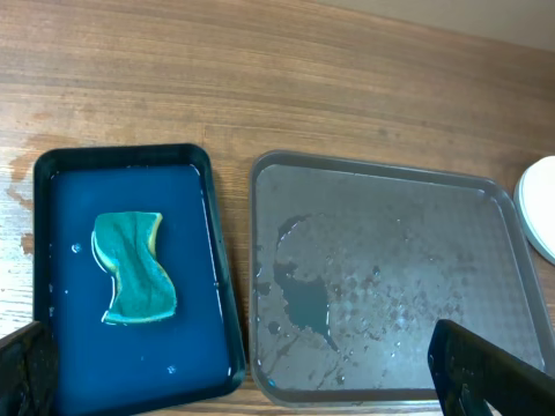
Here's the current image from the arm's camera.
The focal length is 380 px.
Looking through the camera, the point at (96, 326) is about 359 mm away.
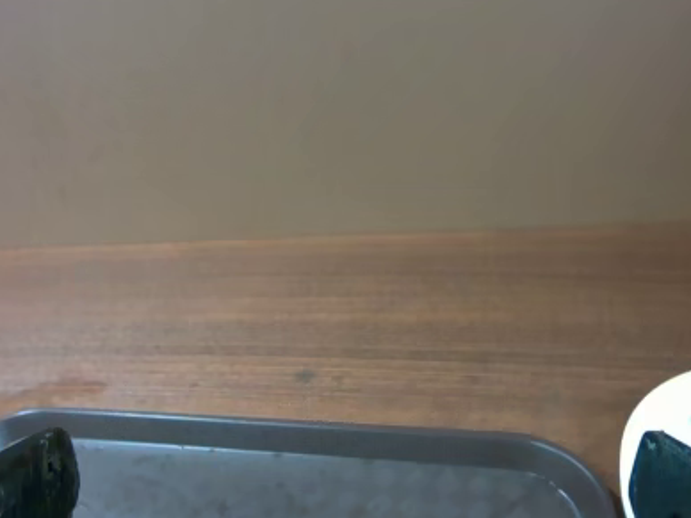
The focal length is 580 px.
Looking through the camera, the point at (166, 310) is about 554 mm away.
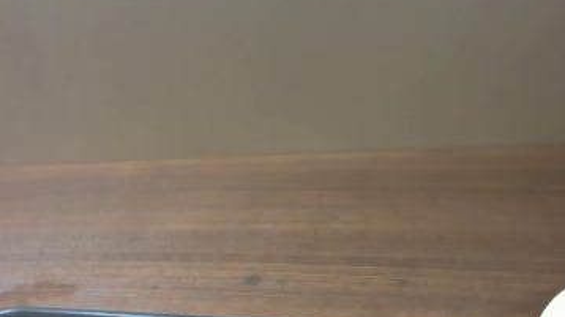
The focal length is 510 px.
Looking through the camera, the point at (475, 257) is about 411 mm away.
